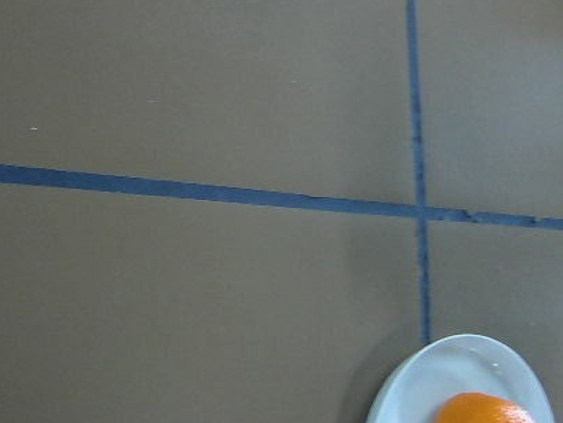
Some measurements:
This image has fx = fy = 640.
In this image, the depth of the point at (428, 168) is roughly 498 mm.
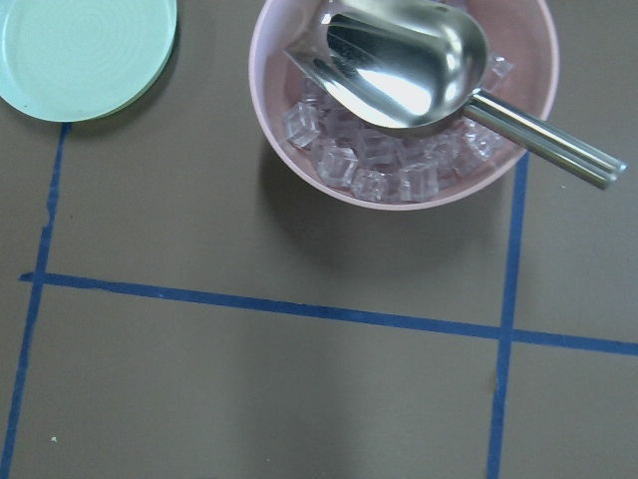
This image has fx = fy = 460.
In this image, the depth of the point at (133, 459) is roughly 382 mm.
